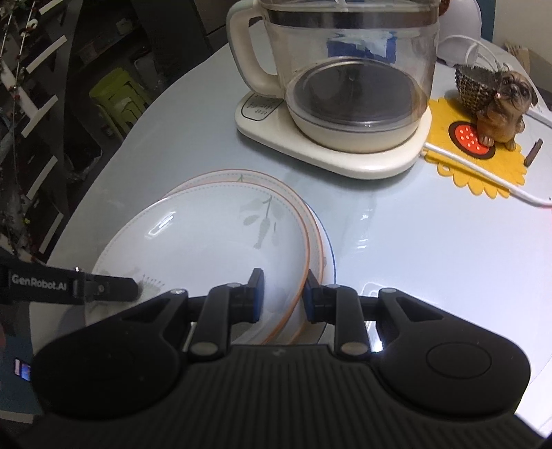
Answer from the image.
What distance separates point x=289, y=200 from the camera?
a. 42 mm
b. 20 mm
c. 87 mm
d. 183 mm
d
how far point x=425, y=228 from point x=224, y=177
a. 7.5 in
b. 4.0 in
a
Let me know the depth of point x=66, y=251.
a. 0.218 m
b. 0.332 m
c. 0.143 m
b
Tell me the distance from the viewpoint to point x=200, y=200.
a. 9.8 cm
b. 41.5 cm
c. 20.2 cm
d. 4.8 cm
c
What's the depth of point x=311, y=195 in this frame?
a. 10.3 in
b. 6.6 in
a
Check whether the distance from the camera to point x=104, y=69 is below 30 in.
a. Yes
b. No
b
